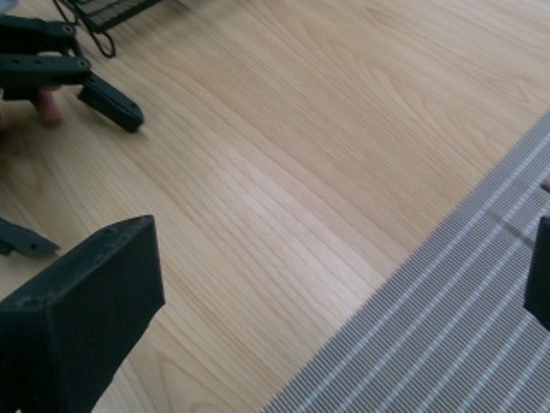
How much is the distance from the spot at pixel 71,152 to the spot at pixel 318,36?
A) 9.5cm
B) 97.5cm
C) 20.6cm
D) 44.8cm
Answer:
C) 20.6cm
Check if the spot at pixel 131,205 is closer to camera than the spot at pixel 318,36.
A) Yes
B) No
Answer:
A) Yes
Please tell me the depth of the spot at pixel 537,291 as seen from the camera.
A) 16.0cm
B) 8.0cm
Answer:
B) 8.0cm
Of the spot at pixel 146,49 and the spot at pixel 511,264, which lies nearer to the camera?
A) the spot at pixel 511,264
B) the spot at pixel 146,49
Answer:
A) the spot at pixel 511,264
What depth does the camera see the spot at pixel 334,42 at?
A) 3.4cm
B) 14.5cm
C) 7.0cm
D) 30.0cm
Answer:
D) 30.0cm
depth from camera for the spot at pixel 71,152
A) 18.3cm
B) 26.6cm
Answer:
B) 26.6cm
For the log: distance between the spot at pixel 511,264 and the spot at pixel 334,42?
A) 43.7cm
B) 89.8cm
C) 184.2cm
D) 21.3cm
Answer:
D) 21.3cm
